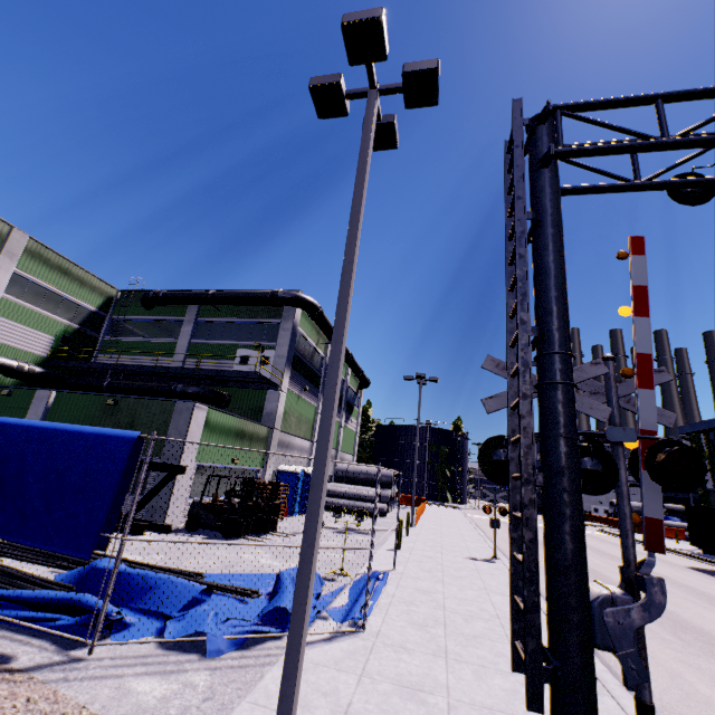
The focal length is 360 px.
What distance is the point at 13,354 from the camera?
22766mm

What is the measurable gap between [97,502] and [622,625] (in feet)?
25.5

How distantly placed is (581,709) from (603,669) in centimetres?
414

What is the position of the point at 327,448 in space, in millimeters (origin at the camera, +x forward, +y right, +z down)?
(4711, -390, 1200)

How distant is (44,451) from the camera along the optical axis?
6340 millimetres

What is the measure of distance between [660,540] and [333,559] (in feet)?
33.8

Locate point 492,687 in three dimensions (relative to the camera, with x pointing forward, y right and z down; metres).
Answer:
(5.40, 2.03, 4.99)

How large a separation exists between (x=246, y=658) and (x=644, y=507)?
650 cm

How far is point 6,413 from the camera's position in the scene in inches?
698

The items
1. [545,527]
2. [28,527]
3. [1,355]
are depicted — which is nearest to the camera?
[545,527]

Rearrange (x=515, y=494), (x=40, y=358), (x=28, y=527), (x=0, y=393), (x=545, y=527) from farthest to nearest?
(x=40, y=358) → (x=0, y=393) → (x=28, y=527) → (x=515, y=494) → (x=545, y=527)

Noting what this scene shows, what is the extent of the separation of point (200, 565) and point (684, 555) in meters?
35.0

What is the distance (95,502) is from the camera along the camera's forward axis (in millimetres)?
5777

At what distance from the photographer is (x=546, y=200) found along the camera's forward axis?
545 centimetres

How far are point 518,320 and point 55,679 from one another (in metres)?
7.62

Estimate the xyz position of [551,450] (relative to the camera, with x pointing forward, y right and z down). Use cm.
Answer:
(437, 237, 114)

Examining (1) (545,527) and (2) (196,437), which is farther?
(2) (196,437)

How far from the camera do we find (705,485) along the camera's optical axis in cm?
3125

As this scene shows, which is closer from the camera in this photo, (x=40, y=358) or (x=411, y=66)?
(x=411, y=66)

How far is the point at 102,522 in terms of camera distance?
5602 millimetres

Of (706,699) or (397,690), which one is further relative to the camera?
(706,699)

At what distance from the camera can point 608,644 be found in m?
4.64

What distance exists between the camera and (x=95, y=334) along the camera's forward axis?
92.0 feet
